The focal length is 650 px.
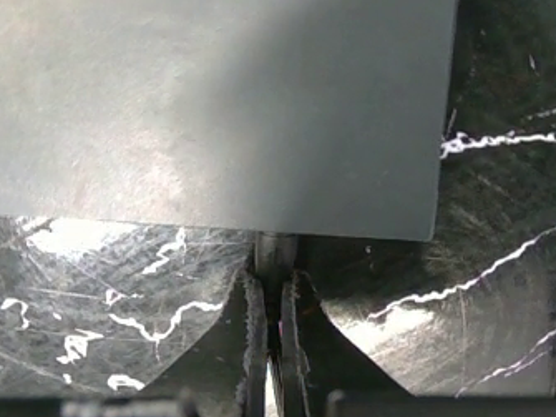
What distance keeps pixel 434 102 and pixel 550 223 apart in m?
0.050

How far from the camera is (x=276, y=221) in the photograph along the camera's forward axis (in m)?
0.120

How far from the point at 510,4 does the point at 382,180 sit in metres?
0.047

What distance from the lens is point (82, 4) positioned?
0.357 ft

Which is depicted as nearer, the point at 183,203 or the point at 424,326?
the point at 183,203

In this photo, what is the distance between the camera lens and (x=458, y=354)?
15.4cm

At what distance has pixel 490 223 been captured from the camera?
14.3 centimetres

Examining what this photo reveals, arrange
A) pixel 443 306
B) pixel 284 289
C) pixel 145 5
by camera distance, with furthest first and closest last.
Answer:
pixel 443 306, pixel 284 289, pixel 145 5

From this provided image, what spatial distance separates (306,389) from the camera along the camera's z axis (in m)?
0.083

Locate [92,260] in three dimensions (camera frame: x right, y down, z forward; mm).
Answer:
(-44, 12, 156)

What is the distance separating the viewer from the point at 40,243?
0.511ft

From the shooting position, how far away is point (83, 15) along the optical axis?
4.30 inches

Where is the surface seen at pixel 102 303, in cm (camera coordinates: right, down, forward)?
(-4.3, 2.3, 15.9)

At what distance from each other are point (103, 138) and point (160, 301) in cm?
5.4

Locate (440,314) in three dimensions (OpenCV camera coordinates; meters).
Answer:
(0.038, 0.025, 0.151)

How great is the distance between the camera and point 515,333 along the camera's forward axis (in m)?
0.151

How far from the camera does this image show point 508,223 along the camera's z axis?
0.469ft

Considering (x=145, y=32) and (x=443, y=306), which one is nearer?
(x=145, y=32)

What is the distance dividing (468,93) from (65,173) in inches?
3.23

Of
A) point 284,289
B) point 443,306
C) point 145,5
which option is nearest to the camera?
point 145,5

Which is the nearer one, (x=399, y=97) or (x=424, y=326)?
(x=399, y=97)

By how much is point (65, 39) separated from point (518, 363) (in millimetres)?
122
